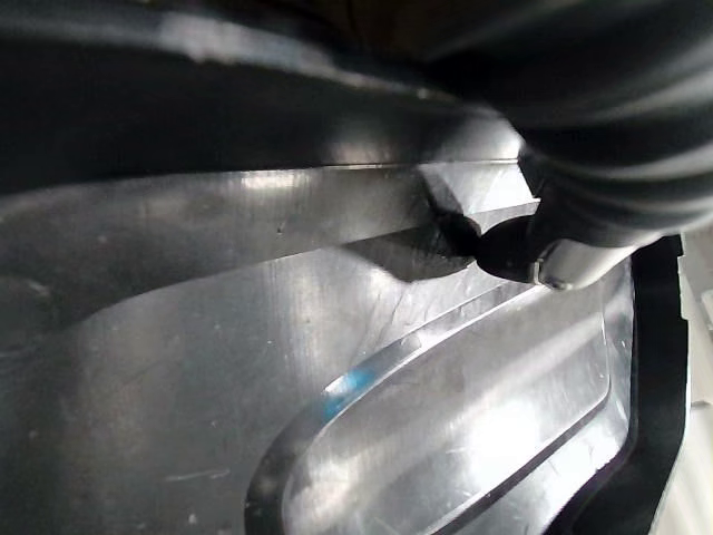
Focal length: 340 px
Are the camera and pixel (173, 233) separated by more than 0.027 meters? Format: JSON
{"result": true}
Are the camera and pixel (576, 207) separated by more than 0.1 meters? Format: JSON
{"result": false}
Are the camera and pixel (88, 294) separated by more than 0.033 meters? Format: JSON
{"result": true}
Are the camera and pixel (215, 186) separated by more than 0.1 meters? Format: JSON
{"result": false}
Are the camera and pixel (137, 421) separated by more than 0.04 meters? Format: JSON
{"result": true}
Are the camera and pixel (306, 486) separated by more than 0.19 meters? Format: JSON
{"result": false}
